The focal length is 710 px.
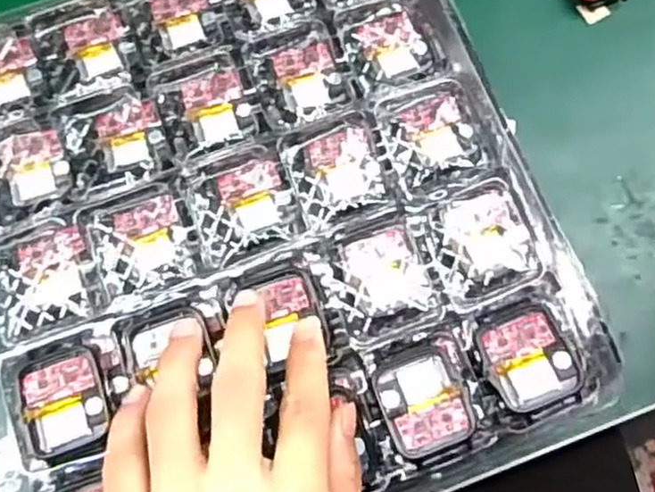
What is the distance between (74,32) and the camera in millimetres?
377

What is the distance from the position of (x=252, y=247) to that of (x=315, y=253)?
1.19 inches

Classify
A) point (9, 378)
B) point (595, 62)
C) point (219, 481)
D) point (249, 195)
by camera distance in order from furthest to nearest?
1. point (595, 62)
2. point (249, 195)
3. point (9, 378)
4. point (219, 481)

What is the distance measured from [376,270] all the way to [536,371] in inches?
3.31

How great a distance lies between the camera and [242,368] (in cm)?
29.0

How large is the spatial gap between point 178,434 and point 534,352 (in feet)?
0.510

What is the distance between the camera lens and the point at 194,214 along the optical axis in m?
0.340

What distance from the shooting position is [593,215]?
1.329 ft

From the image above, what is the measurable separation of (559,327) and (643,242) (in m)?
0.117

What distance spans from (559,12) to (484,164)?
160mm

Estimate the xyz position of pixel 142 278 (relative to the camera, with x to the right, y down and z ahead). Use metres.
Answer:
(-0.087, 0.015, 0.335)

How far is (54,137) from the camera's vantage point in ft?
1.154

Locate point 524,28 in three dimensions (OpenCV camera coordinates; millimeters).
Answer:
(123, -137, 437)

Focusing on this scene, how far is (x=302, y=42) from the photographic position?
359 millimetres

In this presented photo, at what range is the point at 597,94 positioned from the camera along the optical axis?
1.400 feet

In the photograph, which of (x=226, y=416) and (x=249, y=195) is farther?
(x=249, y=195)

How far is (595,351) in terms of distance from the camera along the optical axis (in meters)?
0.318

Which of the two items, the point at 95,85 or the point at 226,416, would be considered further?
the point at 95,85

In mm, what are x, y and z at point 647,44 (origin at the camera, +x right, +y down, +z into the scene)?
(198, -125, 431)

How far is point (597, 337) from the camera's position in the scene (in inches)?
12.58

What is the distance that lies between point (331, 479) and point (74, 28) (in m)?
0.267

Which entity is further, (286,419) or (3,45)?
(3,45)

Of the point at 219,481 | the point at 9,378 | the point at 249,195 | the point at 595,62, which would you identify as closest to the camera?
the point at 219,481
